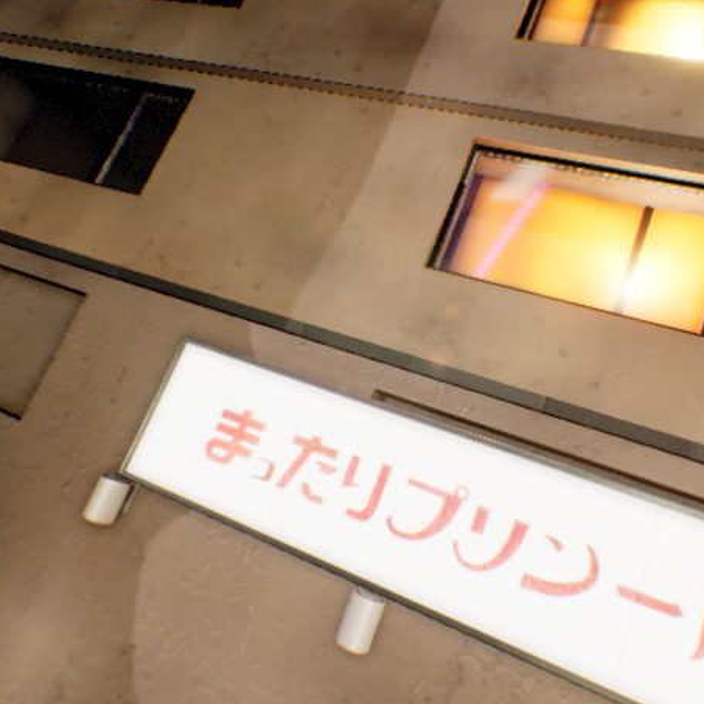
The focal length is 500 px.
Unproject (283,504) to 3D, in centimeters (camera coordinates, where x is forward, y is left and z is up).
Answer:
(447, 61, -139)

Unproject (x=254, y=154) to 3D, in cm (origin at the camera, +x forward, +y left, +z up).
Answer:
(625, 116, 235)

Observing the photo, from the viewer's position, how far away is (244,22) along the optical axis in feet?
23.2

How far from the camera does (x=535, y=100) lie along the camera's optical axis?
5.48 m

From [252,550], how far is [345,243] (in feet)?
10.8

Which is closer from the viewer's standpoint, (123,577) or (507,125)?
(123,577)

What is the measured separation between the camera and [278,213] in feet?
19.2

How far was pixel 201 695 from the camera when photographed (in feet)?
14.2

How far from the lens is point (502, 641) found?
3647mm

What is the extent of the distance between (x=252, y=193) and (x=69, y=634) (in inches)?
197

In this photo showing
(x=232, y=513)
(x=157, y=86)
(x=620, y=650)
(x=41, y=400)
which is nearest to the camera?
(x=620, y=650)

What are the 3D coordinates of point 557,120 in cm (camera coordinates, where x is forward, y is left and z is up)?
(533, -220, 245)

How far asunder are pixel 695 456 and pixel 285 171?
5.15 metres

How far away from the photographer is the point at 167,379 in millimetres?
5226

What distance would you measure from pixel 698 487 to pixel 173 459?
4697mm

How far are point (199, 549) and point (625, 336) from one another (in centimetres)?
447

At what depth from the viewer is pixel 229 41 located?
702cm

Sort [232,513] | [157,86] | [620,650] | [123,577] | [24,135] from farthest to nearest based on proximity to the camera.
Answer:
[24,135] > [157,86] > [123,577] > [232,513] > [620,650]

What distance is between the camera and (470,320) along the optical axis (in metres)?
4.83

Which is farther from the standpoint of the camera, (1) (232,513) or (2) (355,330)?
(2) (355,330)

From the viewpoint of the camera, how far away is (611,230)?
5.37 m

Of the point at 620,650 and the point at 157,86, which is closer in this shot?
the point at 620,650

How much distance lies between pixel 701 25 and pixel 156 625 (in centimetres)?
891
